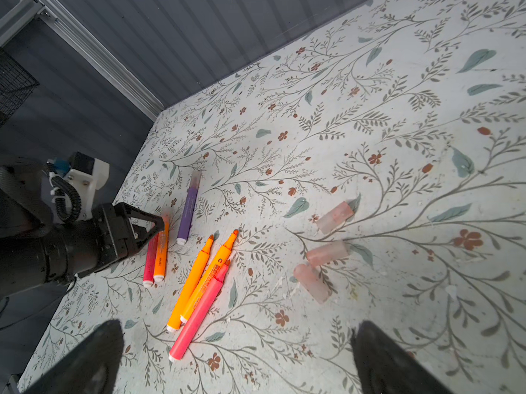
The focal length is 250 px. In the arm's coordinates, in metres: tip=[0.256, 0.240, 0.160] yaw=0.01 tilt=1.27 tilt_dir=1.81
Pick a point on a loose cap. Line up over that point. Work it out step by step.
Loose cap: pixel (326, 252)
Where the gripper would land: (357, 384)
Error right in the picture ≈ 0.004 m
Error up in the picture ≈ 0.092 m
Picture right, in the arm's axes = (cos(yaw), sin(yaw)) = (cos(0.01), sin(0.01)) = (1.000, 0.010)
Picture up, in the arm's axes = (-sin(yaw), cos(yaw)) = (-0.010, 1.000)
Move = error right × picture right + error up × picture up = 0.004 × (1.000, 0.010) + 0.092 × (-0.010, 1.000) = (0.003, 0.092) m
Target = tip + move = (0.256, 0.240) + (0.003, 0.092) = (0.259, 0.332) m
Distance to move = √(0.003² + 0.092²) = 0.092 m
Already lined up (within 0.02 m)? 0.092 ≥ 0.02, so no
